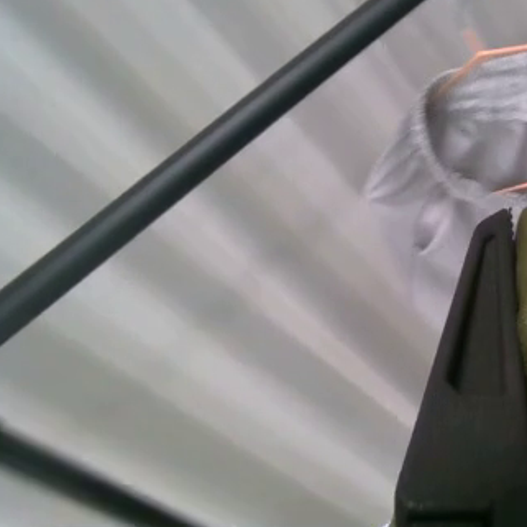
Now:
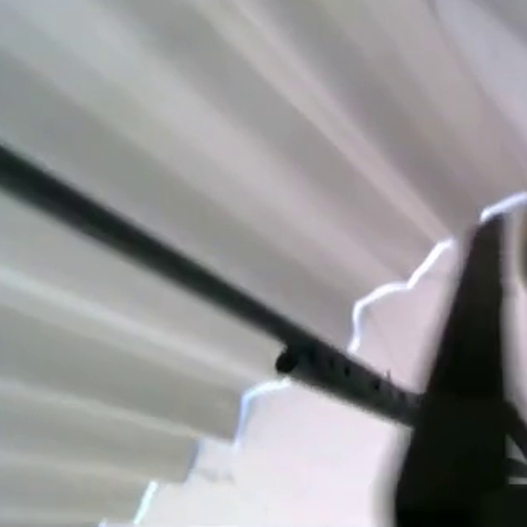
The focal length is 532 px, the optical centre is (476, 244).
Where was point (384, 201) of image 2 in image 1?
[397, 427]
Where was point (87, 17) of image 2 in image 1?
[142, 314]
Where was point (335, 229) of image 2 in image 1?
[352, 461]
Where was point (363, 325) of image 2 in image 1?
out of view
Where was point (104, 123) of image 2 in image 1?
[147, 397]
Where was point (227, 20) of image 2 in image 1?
[252, 298]
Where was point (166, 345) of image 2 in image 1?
out of view
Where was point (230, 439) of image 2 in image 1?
out of view
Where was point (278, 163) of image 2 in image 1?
[296, 407]
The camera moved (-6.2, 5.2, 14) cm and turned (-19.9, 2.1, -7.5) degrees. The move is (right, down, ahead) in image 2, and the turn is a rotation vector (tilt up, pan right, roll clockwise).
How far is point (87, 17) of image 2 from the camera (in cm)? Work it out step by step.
Match in image 1: (142, 314)
Lens distortion: too large to triangulate
Depth by eye ≈ 74.6 cm
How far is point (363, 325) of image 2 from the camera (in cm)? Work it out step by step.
Match in image 1: out of view, so can't triangulate
Depth by eye ≈ 141.4 cm
